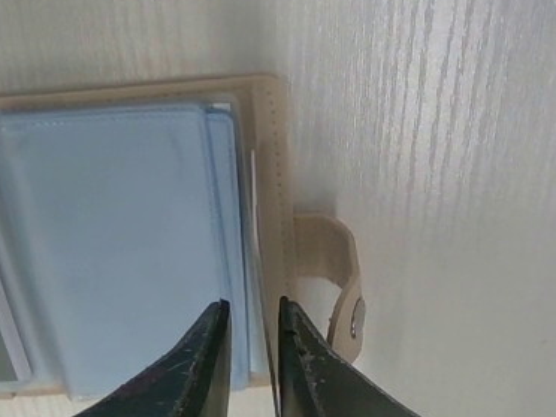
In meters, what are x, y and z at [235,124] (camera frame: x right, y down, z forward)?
(-0.011, -0.022, 0.158)

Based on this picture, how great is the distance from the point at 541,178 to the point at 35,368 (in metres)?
0.169

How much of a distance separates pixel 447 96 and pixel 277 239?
0.202 feet

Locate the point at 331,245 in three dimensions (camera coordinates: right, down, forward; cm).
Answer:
(1.5, 1.1, 17.1)

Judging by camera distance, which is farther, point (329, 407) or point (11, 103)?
point (11, 103)

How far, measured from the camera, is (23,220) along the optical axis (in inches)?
6.62

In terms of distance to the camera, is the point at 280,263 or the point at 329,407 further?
the point at 280,263

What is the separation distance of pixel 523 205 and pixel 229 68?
92 mm

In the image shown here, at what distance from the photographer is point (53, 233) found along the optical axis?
0.170m

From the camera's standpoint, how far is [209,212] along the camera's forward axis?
0.546ft

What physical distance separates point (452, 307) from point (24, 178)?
13.3cm

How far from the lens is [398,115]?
0.519ft

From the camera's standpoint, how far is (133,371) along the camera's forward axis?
190 millimetres

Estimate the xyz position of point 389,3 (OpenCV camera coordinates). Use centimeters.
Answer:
(2.7, -5.0, 14.7)

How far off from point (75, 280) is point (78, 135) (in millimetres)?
46

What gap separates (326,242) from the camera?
0.171 metres

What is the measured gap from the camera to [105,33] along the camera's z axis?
0.495 feet

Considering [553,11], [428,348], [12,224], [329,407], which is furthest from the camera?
[428,348]

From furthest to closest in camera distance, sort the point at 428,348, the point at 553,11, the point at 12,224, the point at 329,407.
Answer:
the point at 428,348
the point at 12,224
the point at 553,11
the point at 329,407

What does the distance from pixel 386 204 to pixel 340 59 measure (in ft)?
0.143

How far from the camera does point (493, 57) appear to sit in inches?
5.97

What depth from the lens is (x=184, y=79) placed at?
156 millimetres

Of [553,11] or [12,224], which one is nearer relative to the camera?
[553,11]
